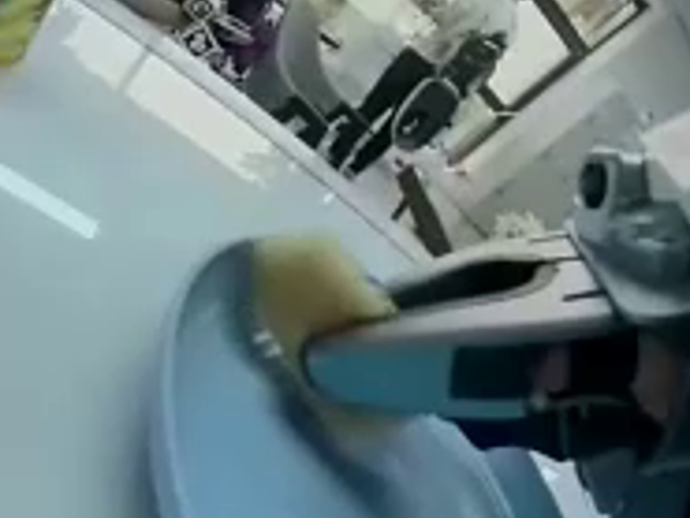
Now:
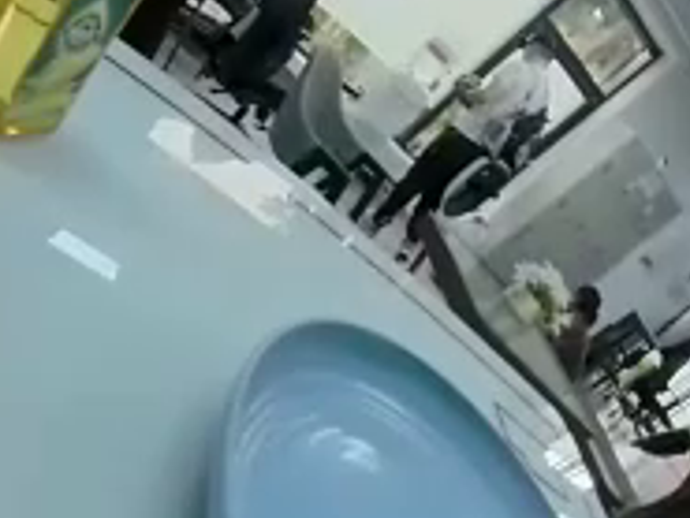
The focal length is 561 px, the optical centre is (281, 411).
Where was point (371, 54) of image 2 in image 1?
[350, 5]
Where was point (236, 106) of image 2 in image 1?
[211, 50]
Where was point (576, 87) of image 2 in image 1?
[560, 39]
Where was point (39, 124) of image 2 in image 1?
[2, 55]
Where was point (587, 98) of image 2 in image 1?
[571, 51]
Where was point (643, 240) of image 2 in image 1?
hidden
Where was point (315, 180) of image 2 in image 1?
[294, 130]
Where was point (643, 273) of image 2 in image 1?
hidden
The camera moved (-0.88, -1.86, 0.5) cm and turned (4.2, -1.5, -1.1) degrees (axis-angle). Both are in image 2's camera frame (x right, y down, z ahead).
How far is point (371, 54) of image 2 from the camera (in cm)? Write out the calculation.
Same point in image 1: (350, 5)
Lens distortion: too large to triangulate
Depth ≈ 354.2 cm
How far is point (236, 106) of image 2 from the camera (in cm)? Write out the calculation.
Same point in image 1: (211, 50)
Lens distortion: too large to triangulate
Depth ≈ 253.2 cm
